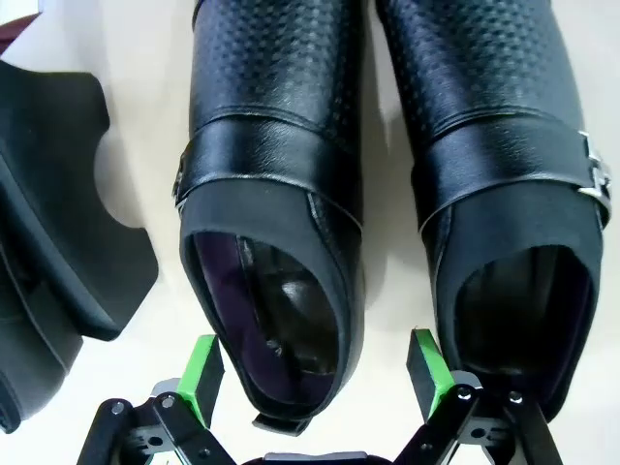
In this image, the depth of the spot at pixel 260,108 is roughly 112 millimetres.
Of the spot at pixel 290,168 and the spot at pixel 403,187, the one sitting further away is the spot at pixel 403,187.
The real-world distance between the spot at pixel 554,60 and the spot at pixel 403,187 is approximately 105 millimetres.
